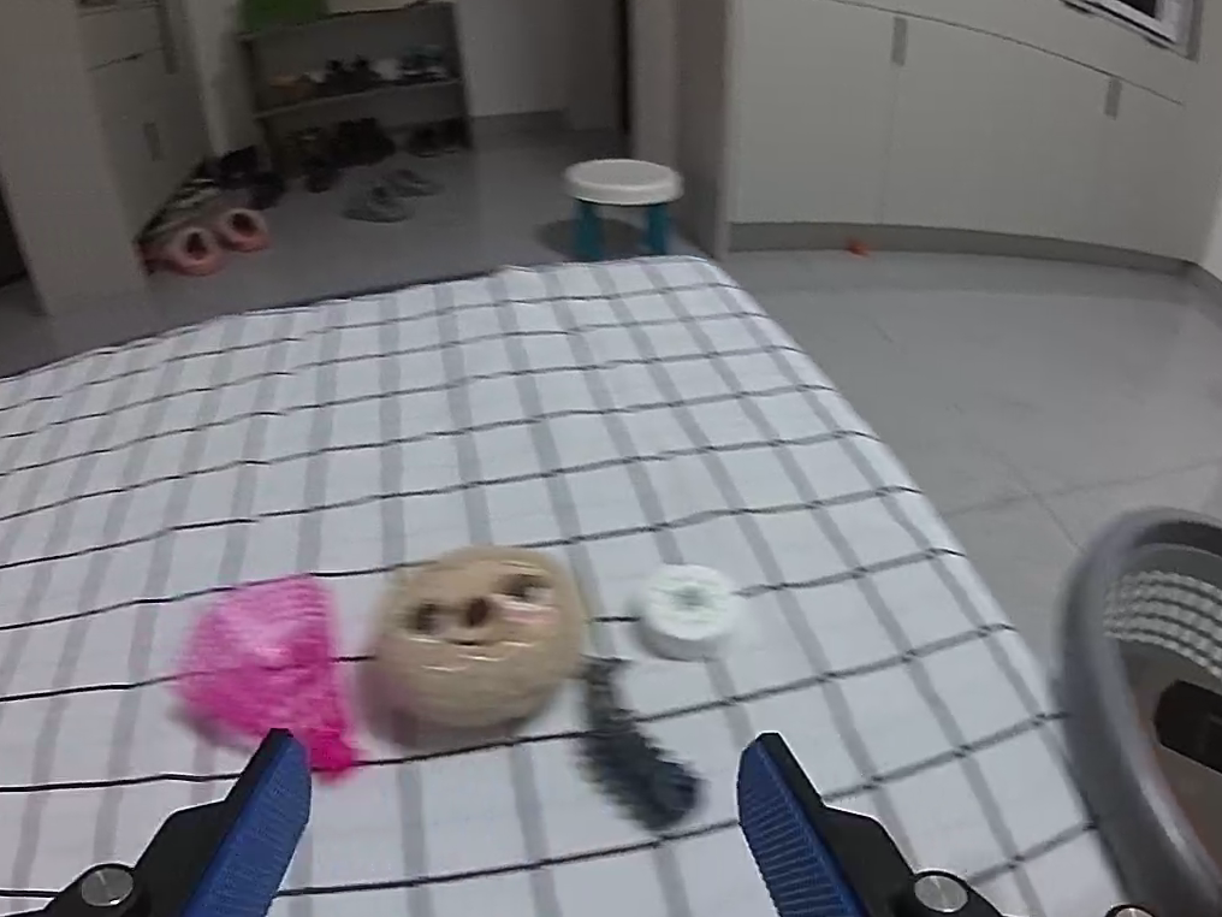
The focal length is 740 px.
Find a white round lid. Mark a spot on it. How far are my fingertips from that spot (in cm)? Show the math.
Where the fingertips would meet: at (524, 744), depth ~ 13.1 cm
White round lid: at (692, 605), depth ~ 27.4 cm
Forward = object depth - fingertip depth = 27.4 - 13.1 = 14.3 cm
Right of the fingertips ~ 6.3 cm
Down from the fingertips ~ -1.4 cm
Distance = sqrt(forward**2 + right**2 + down**2) = sqrt(14.3**2 + 6.3**2 + (-1.4)**2) = 15.7 cm
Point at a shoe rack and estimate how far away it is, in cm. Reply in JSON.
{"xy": [356, 90], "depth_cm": 221.7}
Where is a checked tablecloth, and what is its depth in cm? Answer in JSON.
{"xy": [404, 420], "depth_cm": 39.2}
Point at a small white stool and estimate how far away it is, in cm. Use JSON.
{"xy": [620, 197], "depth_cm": 143.4}
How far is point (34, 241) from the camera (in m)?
1.57
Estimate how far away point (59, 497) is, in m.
0.37
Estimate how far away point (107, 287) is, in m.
1.74
